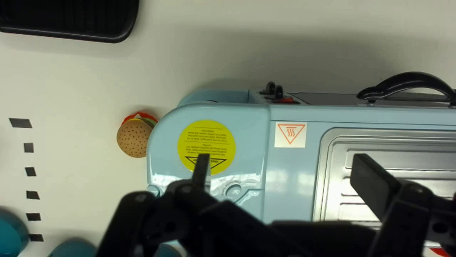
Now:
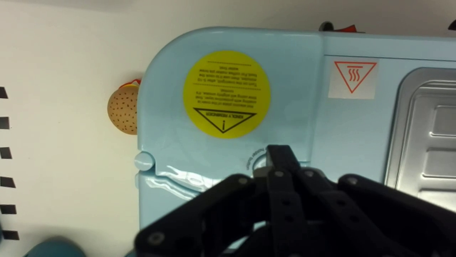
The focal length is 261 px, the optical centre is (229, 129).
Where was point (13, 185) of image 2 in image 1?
[38, 197]
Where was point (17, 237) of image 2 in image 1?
[41, 239]
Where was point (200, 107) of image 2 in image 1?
[189, 156]
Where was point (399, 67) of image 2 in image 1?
[320, 127]
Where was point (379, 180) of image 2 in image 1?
[311, 199]
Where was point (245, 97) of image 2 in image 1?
[219, 149]
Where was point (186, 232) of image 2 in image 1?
on the gripper
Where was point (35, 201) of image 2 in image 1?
[56, 210]
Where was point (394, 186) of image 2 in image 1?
[321, 202]
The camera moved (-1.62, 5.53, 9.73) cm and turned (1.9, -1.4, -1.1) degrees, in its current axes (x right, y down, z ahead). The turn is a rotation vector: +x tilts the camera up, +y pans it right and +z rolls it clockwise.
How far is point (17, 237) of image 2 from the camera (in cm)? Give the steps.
Same point in image 1: (41, 239)
Lens distortion: small
Without the rotation = (41, 239) rotated by (-1.9, 1.4, 1.1) degrees = (46, 244)
Shift in x = 46 - 17 = 29 px
Pixels from centre = 46 - 229 = -183 px
Depth = (focal length × move right - pixels from centre × move ahead) / shift = (261 × (-1.62) - (-183) × 9.73) / 29 = (-422.82 - (-1780.59)) / 29 = 1357.77 / 29 = 46.8 cm
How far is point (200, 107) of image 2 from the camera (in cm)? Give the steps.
Same point in image 1: (189, 156)
Lens distortion: small
Without the rotation = (189, 156) rotated by (-1.9, 1.4, 1.1) degrees = (195, 164)
Shift in y = 164 - 107 = 57 px
Pixels from centre = 164 - 129 = 35 px
Depth = (focal length × move down - pixels from centre × move ahead) / shift = (261 × 5.53 - 35 × 9.73) / 57 = (1443.33 - 340.55) / 57 = 1102.78 / 57 = 19.3 cm
